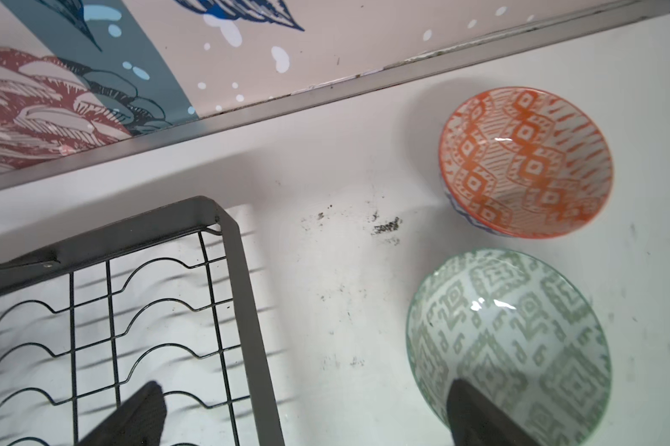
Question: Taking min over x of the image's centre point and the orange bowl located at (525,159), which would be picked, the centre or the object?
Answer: the centre

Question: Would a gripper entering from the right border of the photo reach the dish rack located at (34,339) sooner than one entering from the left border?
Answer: no

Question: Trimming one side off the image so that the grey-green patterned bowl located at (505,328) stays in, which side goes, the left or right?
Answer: left

